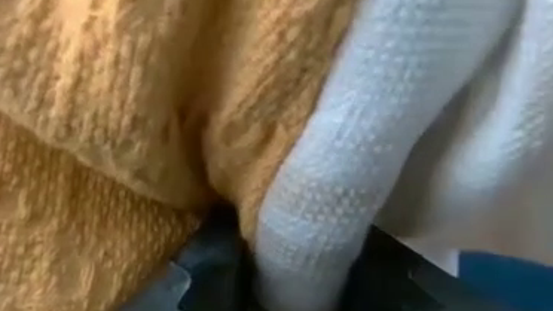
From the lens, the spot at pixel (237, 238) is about 8.3cm away.
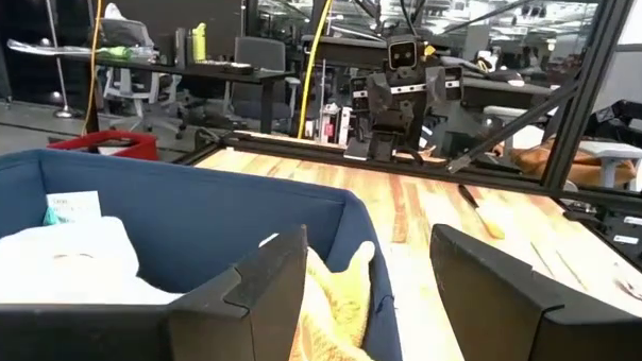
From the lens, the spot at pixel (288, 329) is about 8.1cm away.
